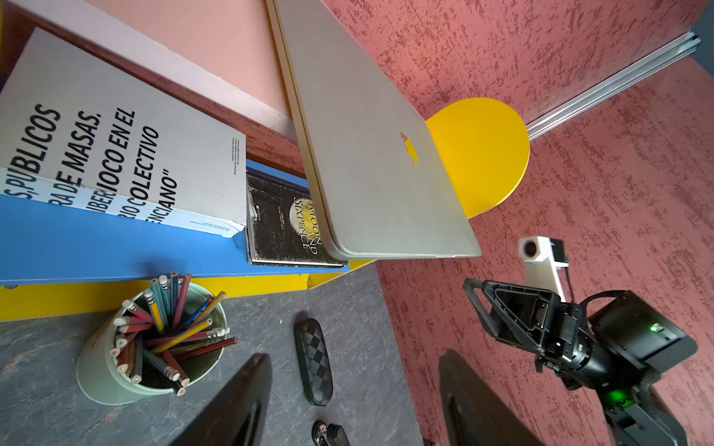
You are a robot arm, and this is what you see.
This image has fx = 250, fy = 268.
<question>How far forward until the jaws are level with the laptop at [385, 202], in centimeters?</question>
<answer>8.1 cm</answer>
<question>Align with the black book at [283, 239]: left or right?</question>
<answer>left</answer>
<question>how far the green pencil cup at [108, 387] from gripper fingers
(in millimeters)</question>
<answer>339 mm</answer>
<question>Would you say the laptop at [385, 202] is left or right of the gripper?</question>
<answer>right</answer>
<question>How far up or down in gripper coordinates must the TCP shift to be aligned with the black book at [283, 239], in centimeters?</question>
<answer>down by 12.7 cm</answer>
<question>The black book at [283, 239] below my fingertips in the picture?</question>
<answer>no</answer>
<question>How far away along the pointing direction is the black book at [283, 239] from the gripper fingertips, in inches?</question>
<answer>11.9 in</answer>
